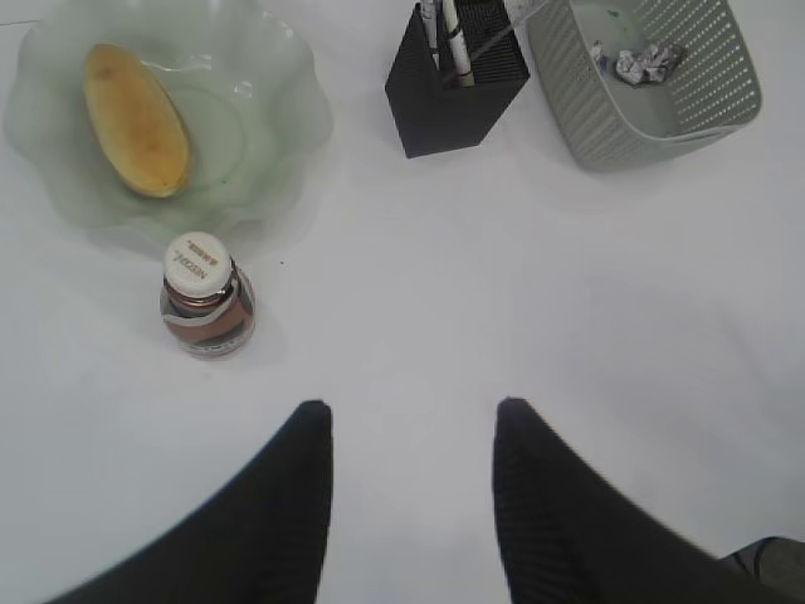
Input: Is it a move to the right to line the TCP up with the pen holder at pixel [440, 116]? Reply YES or NO.
Output: YES
Input: Determine if the end effector, advanced 21in along its pointing direction, would still be short of the pen holder. Reply YES or NO.
Output: NO
Input: Operator check: the bread left or right of TCP?
Output: left
Input: From the camera's perspective on the wrist, up or down to point at the bread?
Output: up
Input: How far does the arm still need to advance before the fingertips are even with the bread? (in inches) Number only.
Output: 13.0
